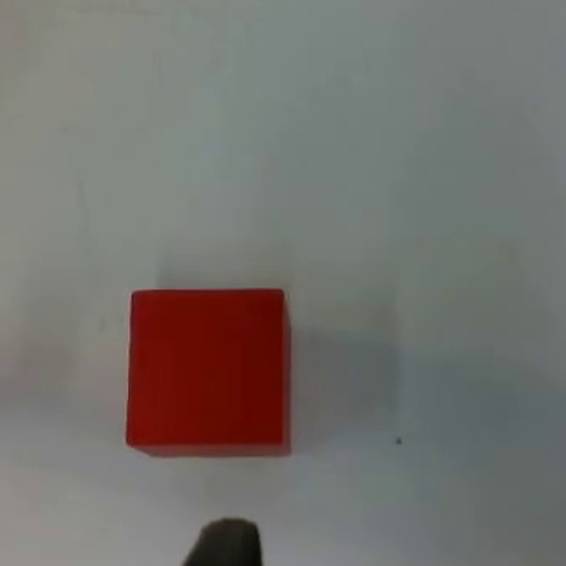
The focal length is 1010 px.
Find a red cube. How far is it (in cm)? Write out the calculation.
Location: (205, 370)
Edge pixels: (129, 372), (290, 372)
Size in the image = 290 - 129 = 161 px
Actual size: about 4.9 cm
Depth = focal length * actual size / size in the image = 1010 * 4.9 / 161 = 30.7 cm
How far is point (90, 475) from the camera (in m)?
0.35
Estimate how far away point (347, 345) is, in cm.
35.5
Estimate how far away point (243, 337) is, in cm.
30.5
